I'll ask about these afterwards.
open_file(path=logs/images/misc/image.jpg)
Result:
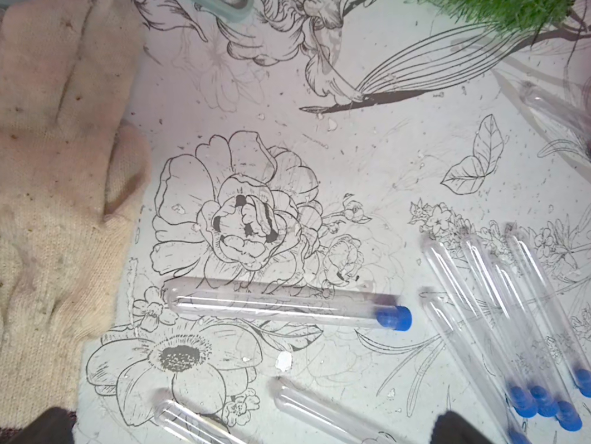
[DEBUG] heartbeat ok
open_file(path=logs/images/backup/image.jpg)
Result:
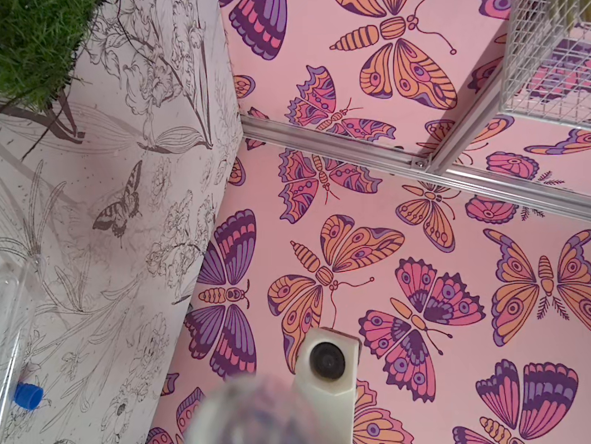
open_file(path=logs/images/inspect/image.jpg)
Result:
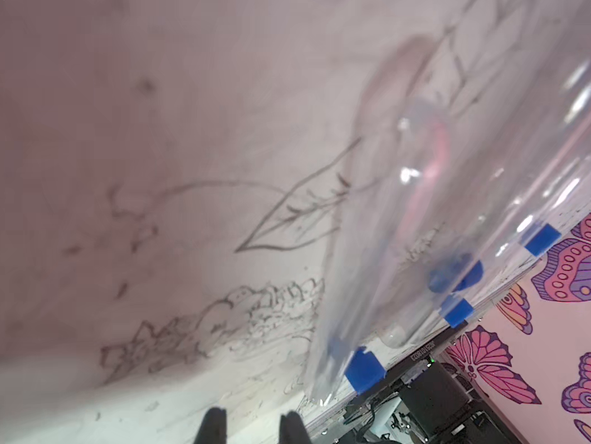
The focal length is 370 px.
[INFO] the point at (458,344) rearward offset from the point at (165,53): 76.2 cm
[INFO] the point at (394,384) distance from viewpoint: 47.5 cm
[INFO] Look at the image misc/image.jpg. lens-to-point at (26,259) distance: 16.9 cm
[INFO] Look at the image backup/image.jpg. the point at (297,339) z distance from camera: 70.8 cm
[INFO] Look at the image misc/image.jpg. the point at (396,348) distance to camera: 27.6 cm
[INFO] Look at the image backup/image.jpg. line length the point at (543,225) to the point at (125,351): 77.6 cm
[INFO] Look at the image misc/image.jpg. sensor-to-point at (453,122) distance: 28.4 cm
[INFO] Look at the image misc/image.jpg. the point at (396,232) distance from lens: 27.0 cm
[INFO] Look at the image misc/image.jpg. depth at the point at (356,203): 25.5 cm
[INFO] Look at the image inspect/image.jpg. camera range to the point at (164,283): 5.9 cm
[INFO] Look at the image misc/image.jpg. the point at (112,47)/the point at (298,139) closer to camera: the point at (112,47)
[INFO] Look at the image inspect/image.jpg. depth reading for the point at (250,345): 10.5 cm
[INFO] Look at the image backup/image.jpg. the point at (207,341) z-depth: 70.3 cm
